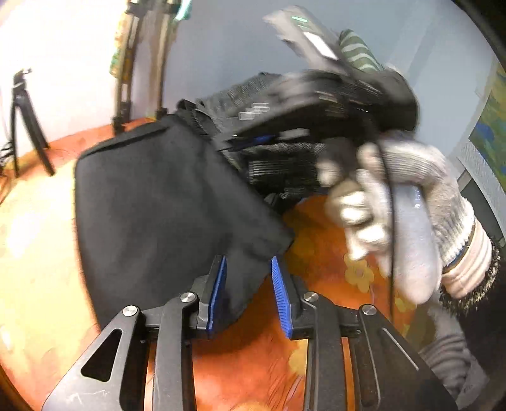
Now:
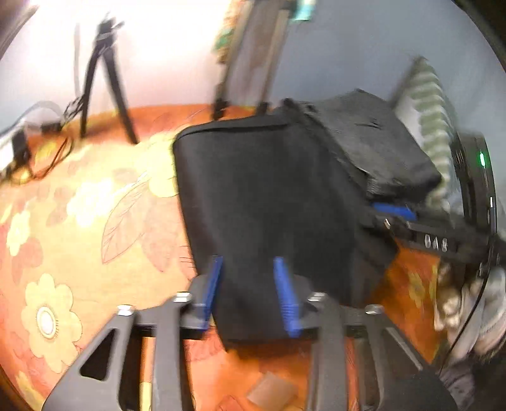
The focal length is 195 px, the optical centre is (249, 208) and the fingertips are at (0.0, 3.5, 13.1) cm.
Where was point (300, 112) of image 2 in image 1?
[192, 110]
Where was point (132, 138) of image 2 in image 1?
[50, 170]
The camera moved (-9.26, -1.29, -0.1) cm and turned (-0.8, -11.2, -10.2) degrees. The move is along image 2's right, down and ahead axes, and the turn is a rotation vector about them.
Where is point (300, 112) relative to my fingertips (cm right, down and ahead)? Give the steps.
Match in image 1: (192, 110)
Lens distortion: too large to triangulate
Depth by eye ≈ 28.7 cm
Right of the camera ≈ 8.4 cm
Down from the camera ≈ -15.9 cm
Offset = (right, down, depth) - fingertips = (8.4, -15.9, 28.7) - (0.0, 3.5, 13.1) = (8.4, -19.4, 15.6) cm
Would the fingertips close on that exact spot? no
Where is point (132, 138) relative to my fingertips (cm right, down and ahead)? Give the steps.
Match in image 1: (50, 170)
Lens distortion: too large to triangulate
Depth by eye ≈ 24.0 cm
Right of the camera ≈ -17.6 cm
Down from the camera ≈ -10.4 cm
Offset = (right, down, depth) - fingertips = (-17.6, -10.4, 24.0) - (0.0, 3.5, 13.1) = (-17.6, -13.9, 10.9) cm
Would the fingertips close on that exact spot? no
